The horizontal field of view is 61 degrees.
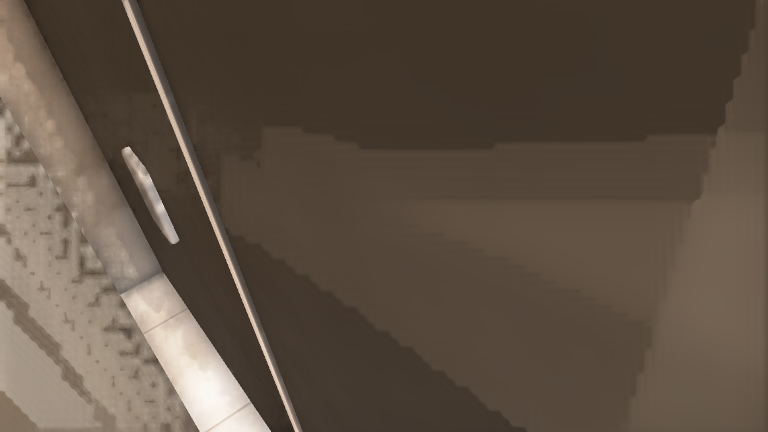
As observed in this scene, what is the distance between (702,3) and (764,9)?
11 mm

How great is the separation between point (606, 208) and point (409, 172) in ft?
0.304

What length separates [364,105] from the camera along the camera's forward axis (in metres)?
0.244

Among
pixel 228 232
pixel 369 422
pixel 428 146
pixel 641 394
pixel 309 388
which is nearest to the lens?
pixel 641 394

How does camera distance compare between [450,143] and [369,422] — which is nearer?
[450,143]

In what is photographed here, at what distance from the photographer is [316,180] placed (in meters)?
0.332

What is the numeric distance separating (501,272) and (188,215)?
0.634 m

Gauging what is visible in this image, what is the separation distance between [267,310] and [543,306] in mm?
480

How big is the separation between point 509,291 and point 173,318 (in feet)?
4.994

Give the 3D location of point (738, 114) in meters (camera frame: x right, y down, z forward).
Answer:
(0.065, -0.019, 0.119)

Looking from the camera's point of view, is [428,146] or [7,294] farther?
[428,146]

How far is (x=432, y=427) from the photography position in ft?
1.236

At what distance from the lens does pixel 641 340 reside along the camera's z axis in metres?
0.175

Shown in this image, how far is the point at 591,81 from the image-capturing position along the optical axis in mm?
144

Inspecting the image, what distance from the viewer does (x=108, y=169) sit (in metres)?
1.482

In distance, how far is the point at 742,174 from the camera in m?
0.124

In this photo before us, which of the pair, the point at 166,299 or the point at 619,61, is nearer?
the point at 619,61

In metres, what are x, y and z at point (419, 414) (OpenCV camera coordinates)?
(0.021, 0.118, 0.386)

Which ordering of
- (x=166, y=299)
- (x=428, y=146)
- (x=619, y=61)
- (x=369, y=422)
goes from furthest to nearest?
(x=166, y=299), (x=369, y=422), (x=428, y=146), (x=619, y=61)

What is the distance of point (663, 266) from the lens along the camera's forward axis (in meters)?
0.154

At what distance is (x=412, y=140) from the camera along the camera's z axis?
22.6 cm

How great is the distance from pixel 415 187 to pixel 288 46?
0.287ft

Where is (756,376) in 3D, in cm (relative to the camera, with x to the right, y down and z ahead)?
(8.4, 3.6, 14.7)
